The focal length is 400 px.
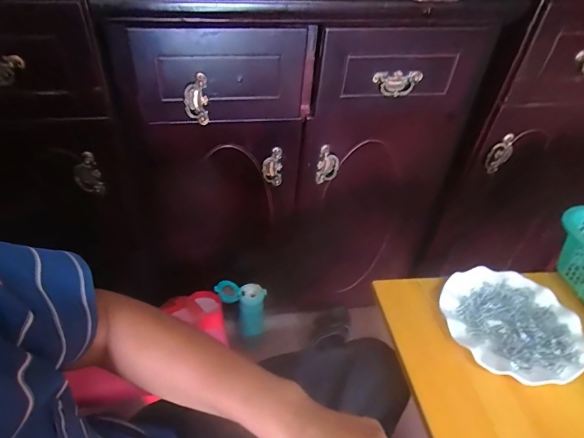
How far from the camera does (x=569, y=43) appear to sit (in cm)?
72.0

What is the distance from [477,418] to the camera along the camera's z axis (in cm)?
49.8

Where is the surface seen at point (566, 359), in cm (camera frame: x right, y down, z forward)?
(35.1, 18.0, 54.2)

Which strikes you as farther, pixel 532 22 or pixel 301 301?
pixel 301 301

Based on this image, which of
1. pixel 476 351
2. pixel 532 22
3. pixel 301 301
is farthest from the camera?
pixel 301 301

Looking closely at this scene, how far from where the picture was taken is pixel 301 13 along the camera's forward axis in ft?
2.018

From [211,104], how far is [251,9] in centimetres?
16.4

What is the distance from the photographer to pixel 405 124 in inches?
32.11

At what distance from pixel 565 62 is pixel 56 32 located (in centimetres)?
82.7

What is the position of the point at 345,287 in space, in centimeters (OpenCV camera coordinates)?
(14.5, 18.8, 111.4)

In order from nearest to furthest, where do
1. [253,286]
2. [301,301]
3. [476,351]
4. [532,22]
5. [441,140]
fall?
[476,351] < [532,22] < [441,140] < [253,286] < [301,301]

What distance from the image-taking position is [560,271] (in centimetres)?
68.6

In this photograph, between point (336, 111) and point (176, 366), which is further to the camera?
point (336, 111)

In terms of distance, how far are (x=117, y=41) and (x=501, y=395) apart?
2.303 feet

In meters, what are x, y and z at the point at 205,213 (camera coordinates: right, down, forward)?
(-0.211, -0.012, 0.954)

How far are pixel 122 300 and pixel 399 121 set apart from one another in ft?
2.038

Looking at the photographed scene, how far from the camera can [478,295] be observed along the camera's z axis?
625 millimetres

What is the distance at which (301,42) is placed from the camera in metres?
0.658

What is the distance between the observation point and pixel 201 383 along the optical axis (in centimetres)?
37.9

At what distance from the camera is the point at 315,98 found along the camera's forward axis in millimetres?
743

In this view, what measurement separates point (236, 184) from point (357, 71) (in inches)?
15.18

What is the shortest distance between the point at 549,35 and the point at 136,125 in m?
0.708

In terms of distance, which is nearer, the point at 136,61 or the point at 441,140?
the point at 136,61
